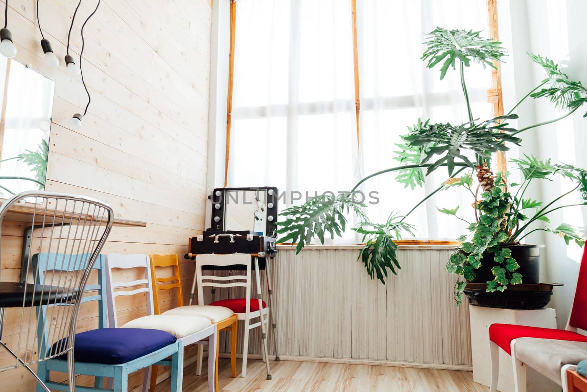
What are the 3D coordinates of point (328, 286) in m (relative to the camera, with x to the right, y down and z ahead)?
(0.28, 0.71, 3.10)

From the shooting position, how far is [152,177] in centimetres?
256

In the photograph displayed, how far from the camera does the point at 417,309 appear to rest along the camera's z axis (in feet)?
9.62

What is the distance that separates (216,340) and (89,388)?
74 cm

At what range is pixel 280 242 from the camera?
2.40m

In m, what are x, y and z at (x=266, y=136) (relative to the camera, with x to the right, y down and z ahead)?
(-0.24, -0.52, 3.48)

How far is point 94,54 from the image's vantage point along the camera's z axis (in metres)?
2.05

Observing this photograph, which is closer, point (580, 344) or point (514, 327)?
point (580, 344)

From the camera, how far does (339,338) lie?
303 centimetres

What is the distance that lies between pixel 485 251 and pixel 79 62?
7.92 feet

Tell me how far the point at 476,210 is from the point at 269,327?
1778 mm

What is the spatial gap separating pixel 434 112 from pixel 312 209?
144 centimetres

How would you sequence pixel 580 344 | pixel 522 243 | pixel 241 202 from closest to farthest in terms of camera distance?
pixel 580 344, pixel 522 243, pixel 241 202

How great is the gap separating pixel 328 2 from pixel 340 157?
143 cm

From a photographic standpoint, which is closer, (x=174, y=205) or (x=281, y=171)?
(x=174, y=205)

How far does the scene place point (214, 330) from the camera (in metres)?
2.12

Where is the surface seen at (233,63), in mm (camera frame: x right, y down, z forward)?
(-570, -1253, 3738)

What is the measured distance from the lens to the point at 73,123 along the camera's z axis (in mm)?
1802

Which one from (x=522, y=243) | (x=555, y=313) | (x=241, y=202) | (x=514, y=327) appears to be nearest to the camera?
(x=514, y=327)

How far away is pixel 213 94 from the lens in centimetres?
349

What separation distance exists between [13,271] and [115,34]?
138cm

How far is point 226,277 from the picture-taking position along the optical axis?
2600 millimetres
